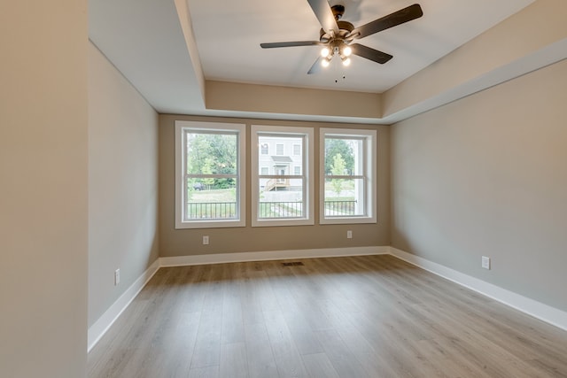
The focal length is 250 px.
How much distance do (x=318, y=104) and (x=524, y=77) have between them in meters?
2.30

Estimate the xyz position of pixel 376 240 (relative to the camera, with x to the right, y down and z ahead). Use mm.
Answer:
(1655, 910, 4492)

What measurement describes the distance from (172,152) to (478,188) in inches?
160

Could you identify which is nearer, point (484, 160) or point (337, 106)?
point (484, 160)

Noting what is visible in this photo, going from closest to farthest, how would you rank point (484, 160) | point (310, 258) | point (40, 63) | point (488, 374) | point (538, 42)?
point (40, 63) → point (488, 374) → point (538, 42) → point (484, 160) → point (310, 258)

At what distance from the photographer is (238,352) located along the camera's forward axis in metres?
1.85

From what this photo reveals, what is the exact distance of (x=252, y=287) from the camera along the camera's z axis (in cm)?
303

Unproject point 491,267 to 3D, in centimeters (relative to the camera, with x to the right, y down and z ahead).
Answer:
(227, 86, 278)

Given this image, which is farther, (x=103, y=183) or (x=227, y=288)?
(x=227, y=288)

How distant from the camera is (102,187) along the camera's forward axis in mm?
2104

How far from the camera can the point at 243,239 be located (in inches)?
159

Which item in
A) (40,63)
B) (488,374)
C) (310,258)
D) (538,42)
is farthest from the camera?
(310,258)

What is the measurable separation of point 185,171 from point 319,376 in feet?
10.7

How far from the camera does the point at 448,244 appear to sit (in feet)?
10.9

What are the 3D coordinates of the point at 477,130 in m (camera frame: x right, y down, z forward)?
(2.24, -0.68, 2.93)

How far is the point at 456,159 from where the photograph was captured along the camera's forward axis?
10.5 ft

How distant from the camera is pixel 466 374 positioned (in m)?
1.64

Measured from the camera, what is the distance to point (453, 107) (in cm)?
322

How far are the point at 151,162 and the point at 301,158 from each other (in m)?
2.28

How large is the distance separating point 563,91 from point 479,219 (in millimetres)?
1408

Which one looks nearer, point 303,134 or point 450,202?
point 450,202

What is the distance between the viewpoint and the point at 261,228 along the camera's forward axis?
4109 mm

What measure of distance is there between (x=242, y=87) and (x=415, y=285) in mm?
3452
